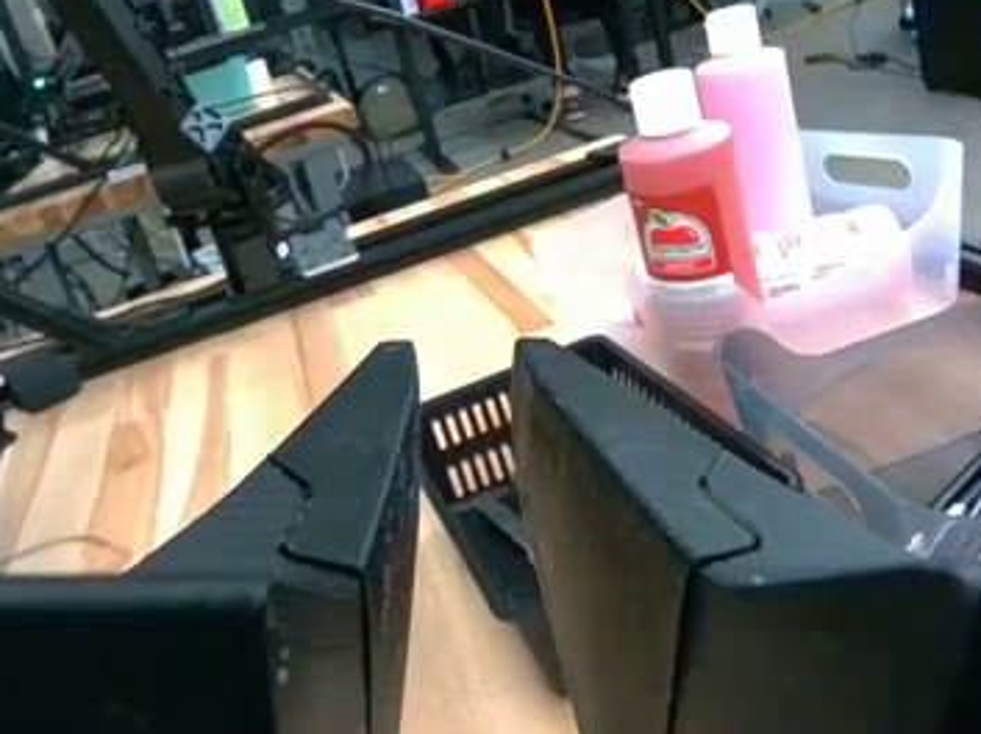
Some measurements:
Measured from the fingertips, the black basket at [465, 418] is 12.6 in away.
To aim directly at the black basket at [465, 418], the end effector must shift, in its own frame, down.
